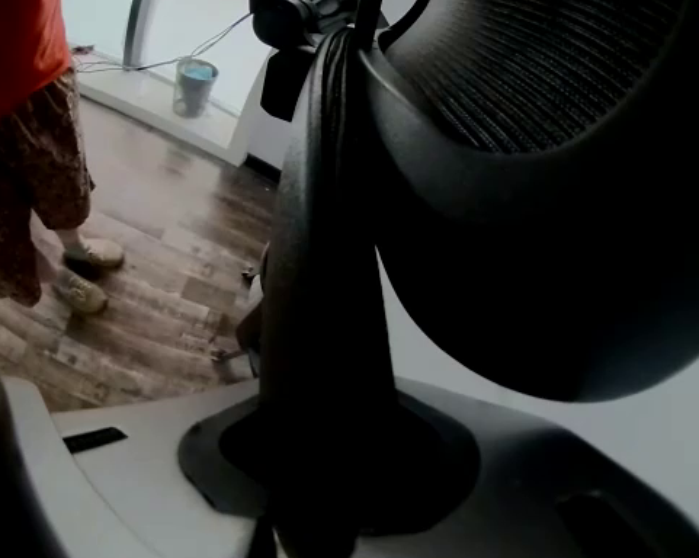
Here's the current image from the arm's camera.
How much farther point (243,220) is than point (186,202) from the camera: 19 cm.
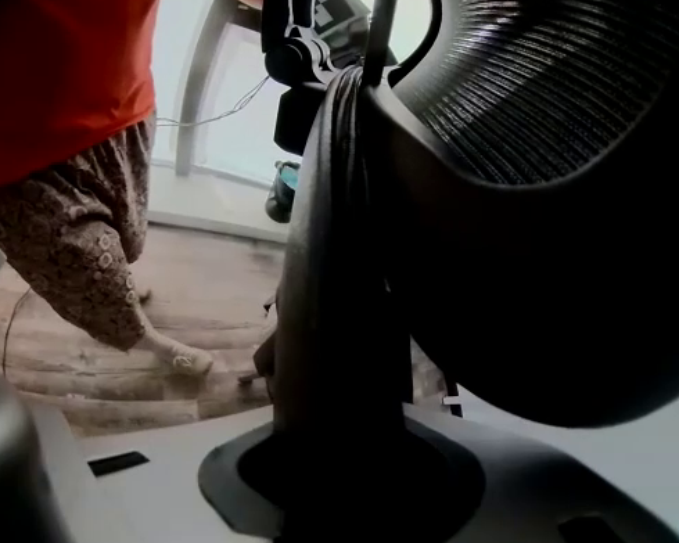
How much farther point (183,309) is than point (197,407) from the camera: 16 cm.
